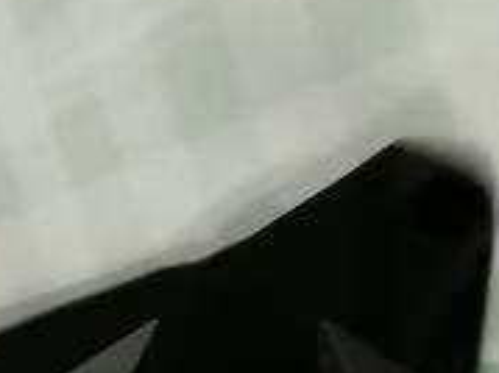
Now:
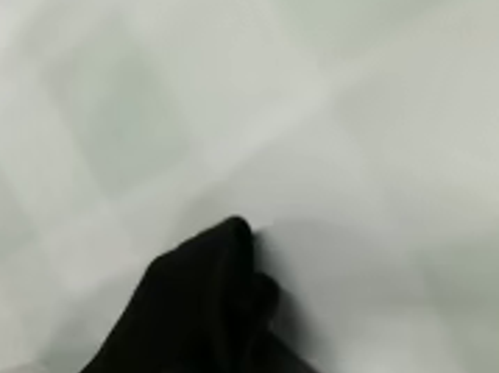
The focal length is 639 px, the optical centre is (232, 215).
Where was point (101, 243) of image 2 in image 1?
[308, 122]
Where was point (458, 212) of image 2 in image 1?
out of view
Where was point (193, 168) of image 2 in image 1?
[418, 59]
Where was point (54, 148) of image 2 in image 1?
[291, 45]
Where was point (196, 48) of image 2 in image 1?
out of view
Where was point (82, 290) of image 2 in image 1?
[272, 164]
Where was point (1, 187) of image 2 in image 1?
[222, 78]
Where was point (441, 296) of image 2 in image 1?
out of view
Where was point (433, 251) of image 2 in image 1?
out of view
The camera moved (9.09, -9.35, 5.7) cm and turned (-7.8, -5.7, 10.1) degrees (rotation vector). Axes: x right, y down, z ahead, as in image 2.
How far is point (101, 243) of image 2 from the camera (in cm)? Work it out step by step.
Match in image 1: (308, 122)
Lens distortion: small
Corrected for the turn = (308, 122) rotated by (7.8, 5.7, -10.1) degrees = (350, 11)
Parallax in x = 350 - 101 = 249 px
Pixels from centre = 350 - 232 = 118 px
Depth = (focal length · move right - pixels from centre · move ahead) / parallax = (639 · 9.09 - 118 · 5.7) / 249 = (5808.51 - 672.6) / 249 = 5135.91 / 249 = 20.6 cm
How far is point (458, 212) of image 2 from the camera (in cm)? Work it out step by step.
Match in image 1: out of view, so can't triangulate
Depth ≈ 13.4 cm
